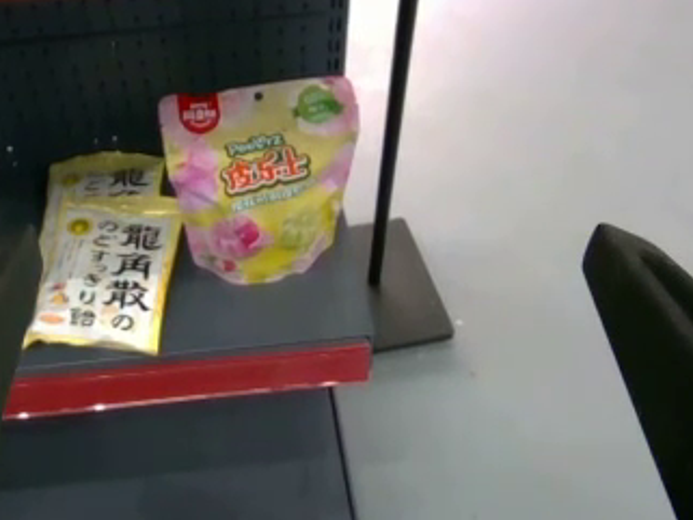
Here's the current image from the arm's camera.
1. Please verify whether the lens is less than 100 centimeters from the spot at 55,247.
yes
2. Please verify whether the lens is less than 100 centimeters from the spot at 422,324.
no
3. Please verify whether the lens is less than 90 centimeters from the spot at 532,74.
no
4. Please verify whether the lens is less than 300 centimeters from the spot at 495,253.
yes
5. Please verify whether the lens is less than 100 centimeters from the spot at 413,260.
no
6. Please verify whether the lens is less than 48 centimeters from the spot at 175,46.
no
